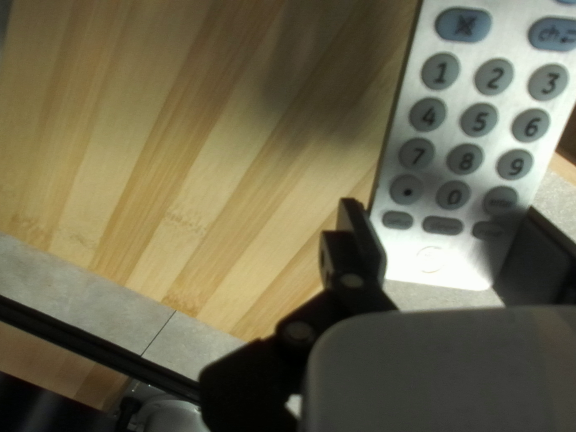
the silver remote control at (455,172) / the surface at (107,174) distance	14 cm.
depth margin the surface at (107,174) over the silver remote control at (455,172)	6 cm.
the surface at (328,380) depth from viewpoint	7 cm.
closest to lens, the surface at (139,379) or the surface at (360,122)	The surface at (360,122).
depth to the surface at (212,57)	16 cm.
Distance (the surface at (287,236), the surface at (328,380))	14 cm.
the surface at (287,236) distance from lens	21 cm.
